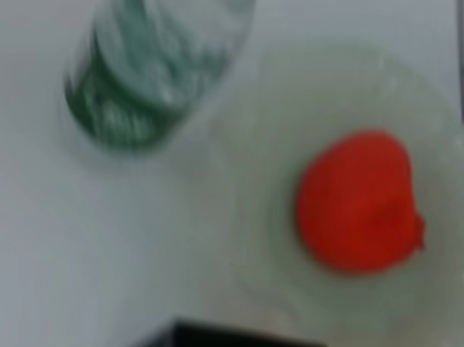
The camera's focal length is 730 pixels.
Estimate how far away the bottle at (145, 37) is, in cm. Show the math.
Physical size ≈ 6.1 cm
Opposite edges: (98, 11), (219, 80)
Size in the image = √((219 − 98)² + (80 − 11)²) = 139 px
Depth = focal length × physical size / size in the image = 730 × 6.1 / 139 = 32.0 cm
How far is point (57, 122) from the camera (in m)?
0.385
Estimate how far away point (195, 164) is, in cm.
42.7
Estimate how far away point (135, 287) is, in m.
0.390
